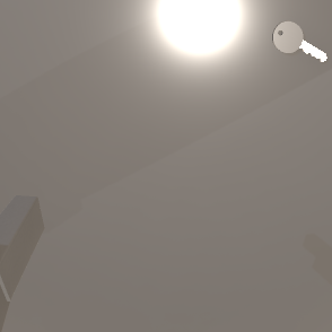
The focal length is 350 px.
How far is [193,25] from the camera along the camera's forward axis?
0.787 ft

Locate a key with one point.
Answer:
[293,40]

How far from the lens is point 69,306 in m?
0.37

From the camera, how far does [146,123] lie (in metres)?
0.27

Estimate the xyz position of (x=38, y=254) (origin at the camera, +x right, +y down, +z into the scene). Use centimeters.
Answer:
(-13.1, 9.3, 33.7)

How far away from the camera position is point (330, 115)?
0.886 ft

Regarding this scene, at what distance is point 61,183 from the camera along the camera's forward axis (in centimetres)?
29.9

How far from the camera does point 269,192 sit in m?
0.30

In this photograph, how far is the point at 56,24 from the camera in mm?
239

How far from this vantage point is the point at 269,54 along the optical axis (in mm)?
249

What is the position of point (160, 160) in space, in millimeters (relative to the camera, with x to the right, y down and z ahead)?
(-4, -4, 288)
